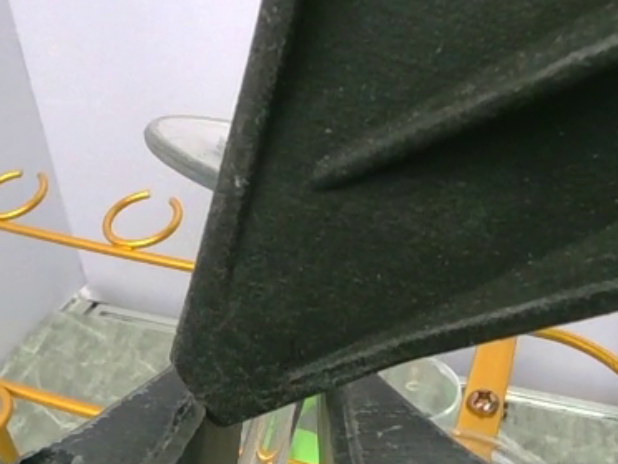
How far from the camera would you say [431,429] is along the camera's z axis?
8.7cm

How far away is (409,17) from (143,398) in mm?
60

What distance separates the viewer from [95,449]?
3.10 inches

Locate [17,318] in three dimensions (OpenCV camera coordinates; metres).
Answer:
(-0.312, 0.093, 0.767)

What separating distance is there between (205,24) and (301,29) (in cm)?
58.9

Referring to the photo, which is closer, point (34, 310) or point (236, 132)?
point (236, 132)

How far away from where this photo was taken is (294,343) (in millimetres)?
86

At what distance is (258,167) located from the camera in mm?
79

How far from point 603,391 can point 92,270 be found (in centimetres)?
58.0

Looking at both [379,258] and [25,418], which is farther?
[25,418]

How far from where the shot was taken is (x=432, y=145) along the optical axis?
74mm

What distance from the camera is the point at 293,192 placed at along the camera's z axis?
79 mm

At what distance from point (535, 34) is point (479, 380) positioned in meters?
0.176

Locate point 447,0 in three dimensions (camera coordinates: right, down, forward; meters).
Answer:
(0.013, -0.022, 0.068)

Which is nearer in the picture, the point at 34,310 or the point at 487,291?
the point at 487,291

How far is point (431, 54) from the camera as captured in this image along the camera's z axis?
0.070m

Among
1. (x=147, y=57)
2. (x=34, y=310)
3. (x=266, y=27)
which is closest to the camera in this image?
(x=266, y=27)

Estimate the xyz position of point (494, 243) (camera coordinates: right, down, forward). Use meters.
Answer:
(0.020, 0.001, 0.077)

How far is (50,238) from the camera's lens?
0.307 m

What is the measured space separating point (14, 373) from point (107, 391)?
10.8 centimetres

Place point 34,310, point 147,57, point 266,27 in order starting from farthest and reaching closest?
point 34,310
point 147,57
point 266,27

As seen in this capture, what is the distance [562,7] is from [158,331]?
0.743 meters

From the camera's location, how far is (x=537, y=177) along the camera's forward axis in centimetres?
7.3
